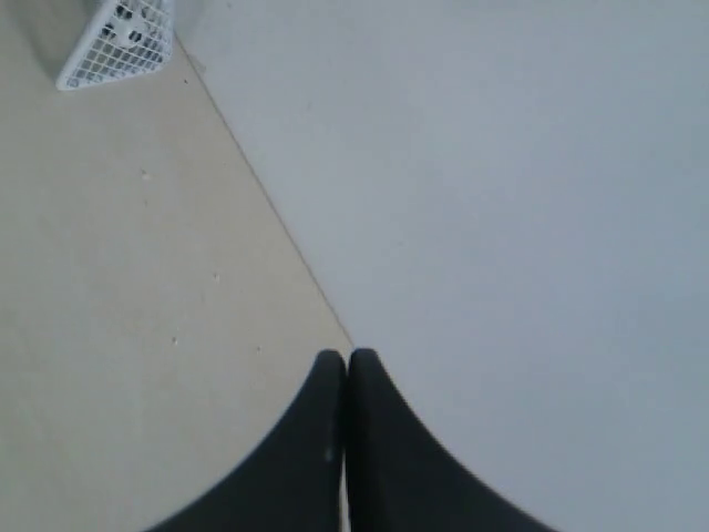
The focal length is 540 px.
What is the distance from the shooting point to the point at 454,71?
32.5 cm

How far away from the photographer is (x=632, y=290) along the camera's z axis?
12.18 inches

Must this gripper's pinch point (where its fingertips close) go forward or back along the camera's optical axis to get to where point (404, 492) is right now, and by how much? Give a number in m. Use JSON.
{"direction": "back", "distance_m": 0.053}

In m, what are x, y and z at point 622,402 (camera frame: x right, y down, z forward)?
(0.166, 0.098, 0.339)

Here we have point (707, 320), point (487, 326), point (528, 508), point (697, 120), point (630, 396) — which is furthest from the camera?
point (528, 508)

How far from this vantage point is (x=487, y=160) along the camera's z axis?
1.090ft

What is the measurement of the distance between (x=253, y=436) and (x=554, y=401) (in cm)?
20.9

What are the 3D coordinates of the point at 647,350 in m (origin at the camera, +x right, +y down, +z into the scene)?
(0.169, 0.062, 0.317)

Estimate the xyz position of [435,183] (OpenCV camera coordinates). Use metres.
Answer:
(0.055, -0.040, 0.361)

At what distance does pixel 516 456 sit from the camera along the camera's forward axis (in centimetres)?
40.9

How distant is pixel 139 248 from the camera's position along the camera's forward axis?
1.242 ft

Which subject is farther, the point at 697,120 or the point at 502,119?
the point at 502,119

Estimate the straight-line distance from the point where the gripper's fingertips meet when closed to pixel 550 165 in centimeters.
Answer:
23.4

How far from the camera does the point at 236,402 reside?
387mm

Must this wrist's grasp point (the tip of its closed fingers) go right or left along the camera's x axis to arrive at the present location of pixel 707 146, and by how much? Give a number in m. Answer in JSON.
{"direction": "right", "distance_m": 0.169}

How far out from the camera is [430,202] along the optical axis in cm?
37.0

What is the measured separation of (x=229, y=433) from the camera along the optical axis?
0.376m

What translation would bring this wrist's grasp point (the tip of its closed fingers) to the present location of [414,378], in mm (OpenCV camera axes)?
(51, 78, 325)

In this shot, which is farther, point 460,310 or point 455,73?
point 460,310

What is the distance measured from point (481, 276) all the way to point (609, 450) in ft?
0.454

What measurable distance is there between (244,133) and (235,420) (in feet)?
0.754

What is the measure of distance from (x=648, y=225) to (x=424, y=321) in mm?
174

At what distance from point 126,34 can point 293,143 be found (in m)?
0.135

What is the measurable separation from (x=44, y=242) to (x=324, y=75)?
211 mm

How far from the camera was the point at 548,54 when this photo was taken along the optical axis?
29.0cm

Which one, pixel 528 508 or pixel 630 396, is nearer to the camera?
pixel 630 396

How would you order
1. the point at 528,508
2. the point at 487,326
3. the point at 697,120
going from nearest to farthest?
the point at 697,120 < the point at 487,326 < the point at 528,508
